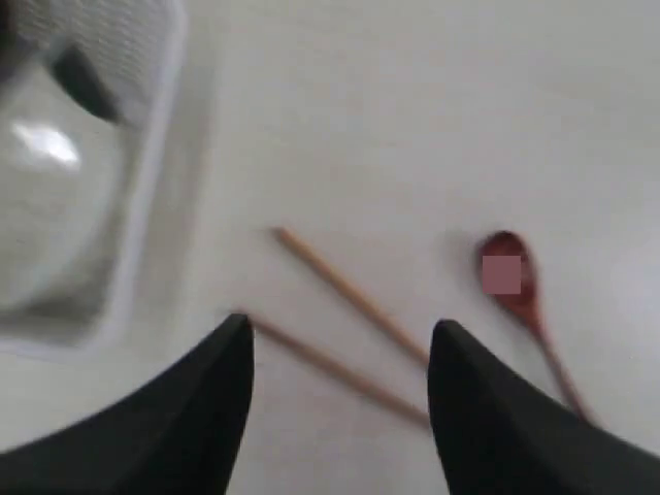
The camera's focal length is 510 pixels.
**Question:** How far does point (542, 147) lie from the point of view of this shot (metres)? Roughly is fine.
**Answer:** Approximately 0.37 metres.

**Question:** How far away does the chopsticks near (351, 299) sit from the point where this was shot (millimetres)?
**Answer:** Approximately 300 millimetres.

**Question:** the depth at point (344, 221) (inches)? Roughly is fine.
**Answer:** Approximately 12 inches.

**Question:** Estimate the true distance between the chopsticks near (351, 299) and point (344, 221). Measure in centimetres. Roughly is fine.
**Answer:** Approximately 5 centimetres.

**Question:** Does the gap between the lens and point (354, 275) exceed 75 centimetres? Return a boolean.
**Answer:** False

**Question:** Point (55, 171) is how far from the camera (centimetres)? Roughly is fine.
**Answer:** Approximately 25 centimetres.

